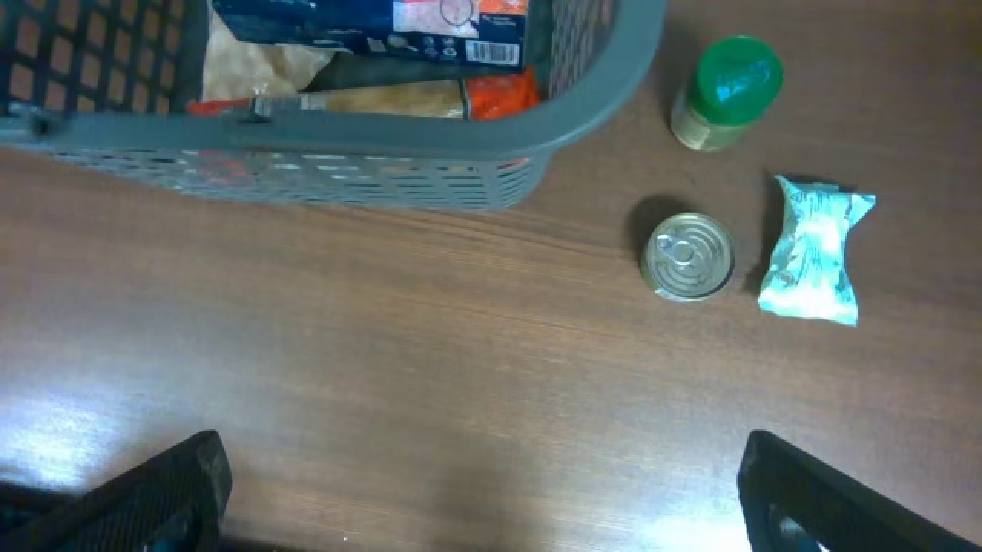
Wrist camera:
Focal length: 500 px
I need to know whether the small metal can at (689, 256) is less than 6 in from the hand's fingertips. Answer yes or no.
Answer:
No.
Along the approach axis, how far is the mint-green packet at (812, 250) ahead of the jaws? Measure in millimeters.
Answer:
About 322 mm.
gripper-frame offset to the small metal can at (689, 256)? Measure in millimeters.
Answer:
In the end effector's own frame, reaching the small metal can at (689, 256) takes a move of 174 mm to the right, 94 mm down and 327 mm forward.
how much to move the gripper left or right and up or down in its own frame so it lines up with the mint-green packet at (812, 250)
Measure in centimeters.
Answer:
Go 27.6 cm to the right and 8.5 cm down.
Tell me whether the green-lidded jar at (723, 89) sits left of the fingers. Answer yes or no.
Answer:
No.
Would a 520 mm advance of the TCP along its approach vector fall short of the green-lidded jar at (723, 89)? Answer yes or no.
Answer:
No.
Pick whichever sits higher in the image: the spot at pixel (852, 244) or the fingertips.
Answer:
The spot at pixel (852, 244) is higher in the image.
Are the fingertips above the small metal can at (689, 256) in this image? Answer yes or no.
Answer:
No.
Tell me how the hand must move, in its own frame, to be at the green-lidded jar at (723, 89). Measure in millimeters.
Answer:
The hand-frame displacement from the fingertips to the green-lidded jar at (723, 89) is 185 mm to the right, 42 mm up and 346 mm forward.
